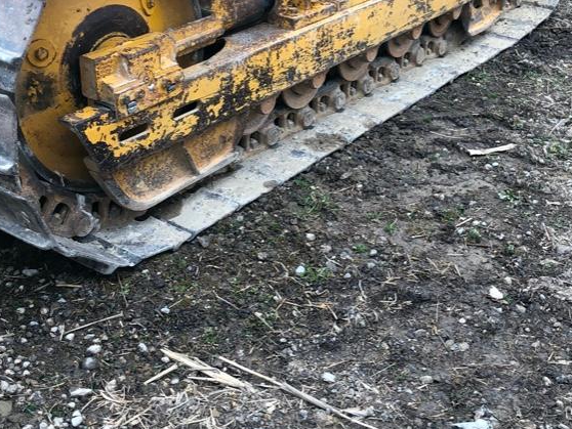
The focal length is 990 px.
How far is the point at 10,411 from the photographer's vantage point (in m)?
2.99

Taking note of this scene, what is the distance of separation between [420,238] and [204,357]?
3.61 ft

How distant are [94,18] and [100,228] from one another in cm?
79

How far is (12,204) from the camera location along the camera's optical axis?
129 inches

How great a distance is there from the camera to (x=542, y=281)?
143 inches

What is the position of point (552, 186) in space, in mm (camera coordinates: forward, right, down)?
(4305, 1159, -121)

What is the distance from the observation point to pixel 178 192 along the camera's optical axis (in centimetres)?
397

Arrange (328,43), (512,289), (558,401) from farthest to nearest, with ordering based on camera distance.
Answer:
(328,43) > (512,289) > (558,401)

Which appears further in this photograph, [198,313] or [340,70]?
[340,70]

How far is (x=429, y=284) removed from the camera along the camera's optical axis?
11.9 ft

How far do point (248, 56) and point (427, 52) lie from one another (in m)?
1.86

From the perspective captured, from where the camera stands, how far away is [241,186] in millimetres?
4138

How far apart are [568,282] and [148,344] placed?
5.02 ft

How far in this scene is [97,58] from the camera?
341cm

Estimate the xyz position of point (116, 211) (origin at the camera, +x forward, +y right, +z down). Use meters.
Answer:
(3.82, -0.65, -0.01)

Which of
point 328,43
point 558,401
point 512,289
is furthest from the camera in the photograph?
point 328,43

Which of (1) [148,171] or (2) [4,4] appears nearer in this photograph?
(2) [4,4]

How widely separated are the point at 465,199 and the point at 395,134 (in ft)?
2.31

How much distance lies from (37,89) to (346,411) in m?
1.53

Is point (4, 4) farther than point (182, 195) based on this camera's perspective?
No

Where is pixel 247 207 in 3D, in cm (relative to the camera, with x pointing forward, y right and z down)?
(407, -16, -3)

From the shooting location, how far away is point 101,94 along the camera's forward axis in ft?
11.2

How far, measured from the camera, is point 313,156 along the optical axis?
4417 mm
